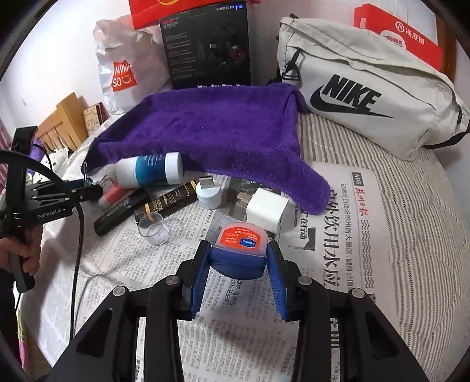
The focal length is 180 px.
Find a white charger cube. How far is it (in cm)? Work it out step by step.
Position in the image: (266, 206)
Opposite edges: (248, 203), (281, 216)
Size in the image = sqrt((281 - 248)^2 + (216 - 203)^2) = 35 px
Physical size ≈ 2.8 cm
Depth = focal length * physical size / size in the image = 180 * 2.8 / 35 = 14.4 cm
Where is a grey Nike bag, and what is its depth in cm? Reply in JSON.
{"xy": [354, 78], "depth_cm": 18.1}
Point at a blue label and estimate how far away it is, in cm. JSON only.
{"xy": [149, 166], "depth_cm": 17.1}
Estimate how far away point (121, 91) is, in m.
0.329
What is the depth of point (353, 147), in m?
0.224
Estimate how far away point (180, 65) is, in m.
0.334
